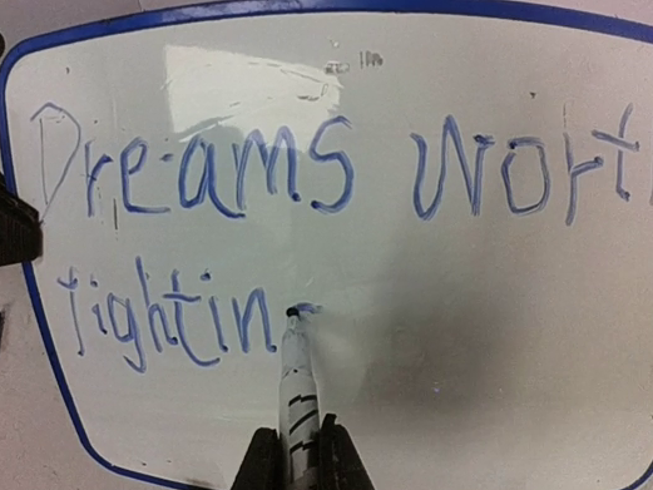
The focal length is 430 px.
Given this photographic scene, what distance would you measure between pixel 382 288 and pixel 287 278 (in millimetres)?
30

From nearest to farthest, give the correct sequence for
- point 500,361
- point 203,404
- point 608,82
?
point 608,82 < point 500,361 < point 203,404

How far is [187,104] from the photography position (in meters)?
0.121

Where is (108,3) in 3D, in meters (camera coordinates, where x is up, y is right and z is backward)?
(0.441, -0.393, -0.632)

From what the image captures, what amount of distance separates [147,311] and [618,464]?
22.0 centimetres

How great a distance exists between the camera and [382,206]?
0.414ft

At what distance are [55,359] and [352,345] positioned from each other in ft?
0.437

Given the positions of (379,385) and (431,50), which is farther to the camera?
(379,385)

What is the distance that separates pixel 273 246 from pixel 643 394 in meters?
0.162

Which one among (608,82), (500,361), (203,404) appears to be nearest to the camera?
(608,82)

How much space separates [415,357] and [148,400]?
11.1cm

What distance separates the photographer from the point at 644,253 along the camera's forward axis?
121 mm

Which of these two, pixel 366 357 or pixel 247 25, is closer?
pixel 247 25

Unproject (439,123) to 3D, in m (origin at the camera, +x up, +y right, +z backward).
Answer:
(0.034, 0.032, -0.116)

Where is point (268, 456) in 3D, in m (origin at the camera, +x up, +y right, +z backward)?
(-0.043, -0.011, -0.079)

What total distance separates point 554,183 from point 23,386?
0.332 m

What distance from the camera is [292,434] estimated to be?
89 mm

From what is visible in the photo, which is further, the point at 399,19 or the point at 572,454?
the point at 572,454

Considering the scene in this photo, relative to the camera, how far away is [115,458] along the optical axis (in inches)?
7.25

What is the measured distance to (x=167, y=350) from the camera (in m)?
0.154

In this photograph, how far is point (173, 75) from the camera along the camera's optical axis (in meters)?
0.119

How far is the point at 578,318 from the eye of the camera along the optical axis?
0.132 m

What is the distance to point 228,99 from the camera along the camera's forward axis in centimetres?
12.0
